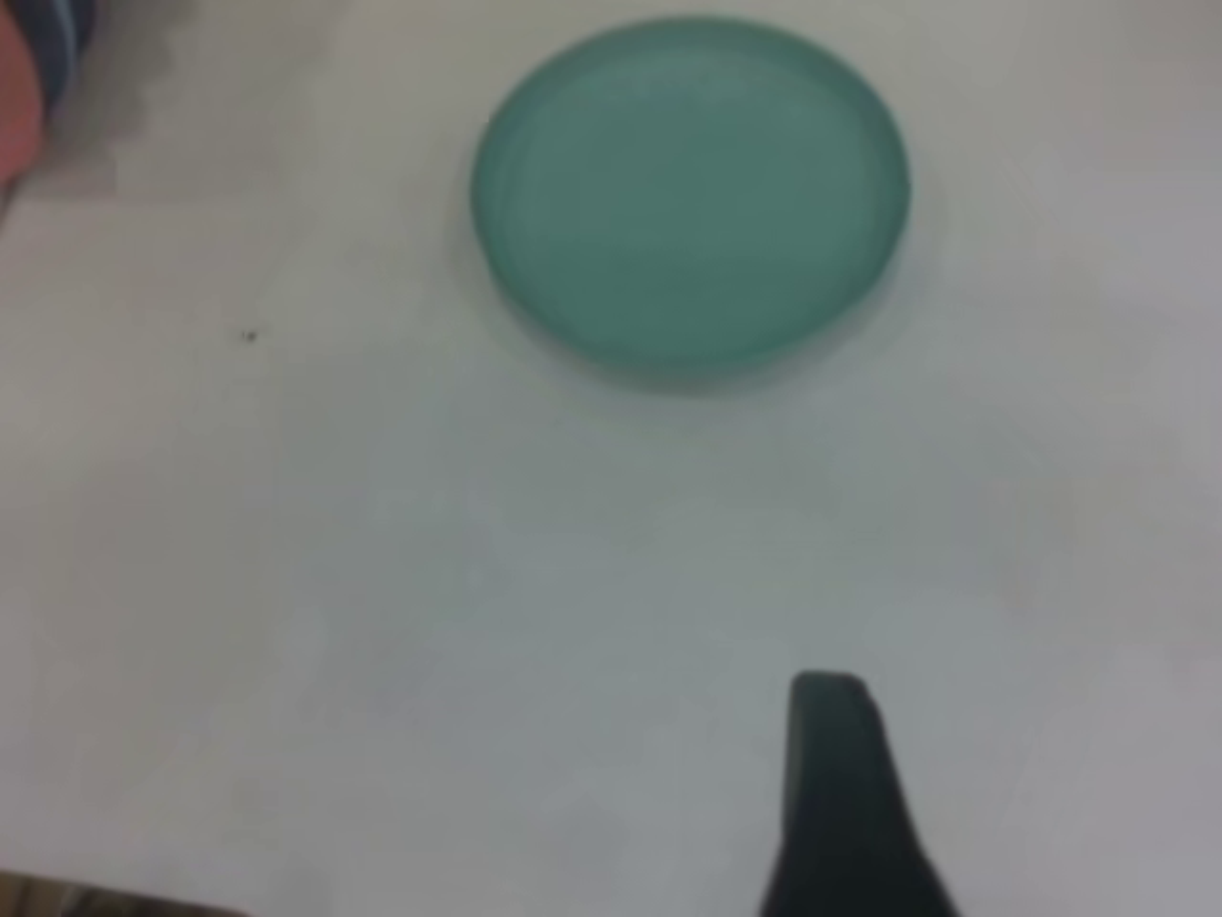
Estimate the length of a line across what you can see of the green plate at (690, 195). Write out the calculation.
Real size ≈ 20.0 cm
Opposite edges: (474, 193), (909, 193)
Apparent size = 909 − 474 = 435 px
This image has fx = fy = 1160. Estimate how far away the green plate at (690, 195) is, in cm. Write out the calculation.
Depth = focal length × real size / apparent size = 1160 × 20.0 / 435 = 53.3 cm
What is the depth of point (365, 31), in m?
0.62
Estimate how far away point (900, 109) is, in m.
0.57
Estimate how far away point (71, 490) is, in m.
0.51
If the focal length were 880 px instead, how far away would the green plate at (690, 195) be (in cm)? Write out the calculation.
Depth = focal length × real size / apparent size = 880 × 20.0 / 435 = 40.5 cm
